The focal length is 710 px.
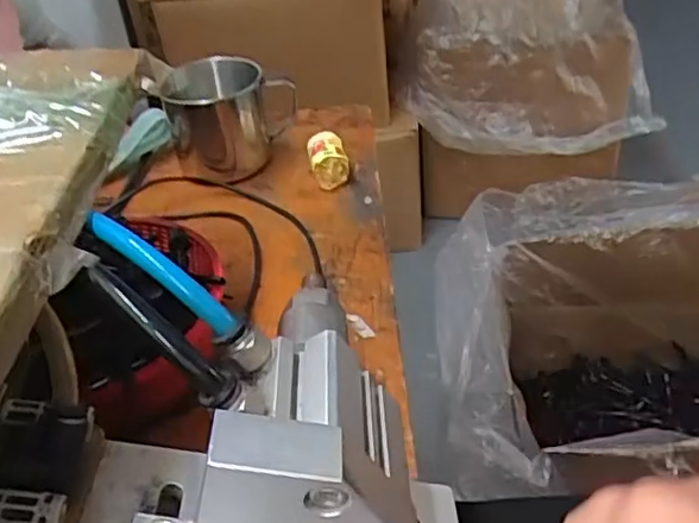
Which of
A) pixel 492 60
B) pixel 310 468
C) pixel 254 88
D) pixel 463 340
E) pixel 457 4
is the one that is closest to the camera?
pixel 310 468

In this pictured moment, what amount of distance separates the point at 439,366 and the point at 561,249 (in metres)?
0.270

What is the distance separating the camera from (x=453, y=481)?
709mm

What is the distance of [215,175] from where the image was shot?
499 millimetres

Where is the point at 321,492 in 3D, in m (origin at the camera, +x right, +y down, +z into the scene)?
(-0.008, 0.064, 0.195)

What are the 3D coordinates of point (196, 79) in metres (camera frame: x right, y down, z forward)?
(-0.107, -0.128, 0.498)

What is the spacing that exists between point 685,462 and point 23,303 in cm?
59.1

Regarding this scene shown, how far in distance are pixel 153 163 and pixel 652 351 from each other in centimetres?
79.1

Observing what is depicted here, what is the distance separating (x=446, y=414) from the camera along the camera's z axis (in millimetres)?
712

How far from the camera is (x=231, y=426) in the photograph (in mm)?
199

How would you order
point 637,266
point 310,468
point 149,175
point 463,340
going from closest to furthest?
point 310,468 → point 149,175 → point 463,340 → point 637,266

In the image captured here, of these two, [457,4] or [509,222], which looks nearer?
[509,222]

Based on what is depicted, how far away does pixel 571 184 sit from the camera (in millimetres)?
914

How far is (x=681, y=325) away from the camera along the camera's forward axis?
0.987 metres

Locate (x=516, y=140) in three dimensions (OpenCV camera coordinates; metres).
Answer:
(0.335, -0.242, 1.421)

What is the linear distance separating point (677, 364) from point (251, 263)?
0.825m

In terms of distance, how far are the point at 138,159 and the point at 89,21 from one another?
1338mm

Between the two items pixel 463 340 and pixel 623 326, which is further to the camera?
pixel 623 326

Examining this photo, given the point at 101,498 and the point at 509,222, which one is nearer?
the point at 101,498

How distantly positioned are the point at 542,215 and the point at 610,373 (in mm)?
276

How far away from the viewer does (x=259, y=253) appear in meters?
0.442

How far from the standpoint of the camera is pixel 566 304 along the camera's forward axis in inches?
38.05

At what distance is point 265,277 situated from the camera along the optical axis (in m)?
0.425
